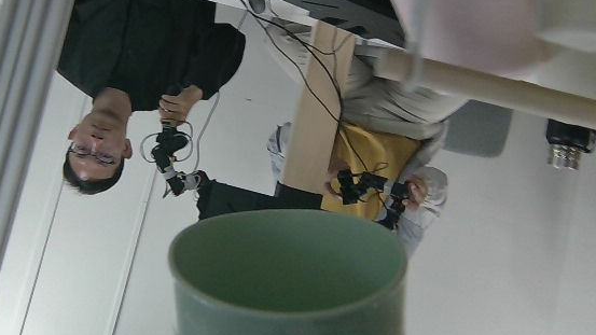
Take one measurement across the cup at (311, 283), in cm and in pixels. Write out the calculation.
Physical size ≈ 5.9 cm
Opposite edges: (175, 283), (403, 283)
Size in the image = 403 - 175 = 228 px
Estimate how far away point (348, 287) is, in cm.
16.5
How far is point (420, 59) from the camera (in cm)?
22.4
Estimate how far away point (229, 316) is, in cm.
11.8
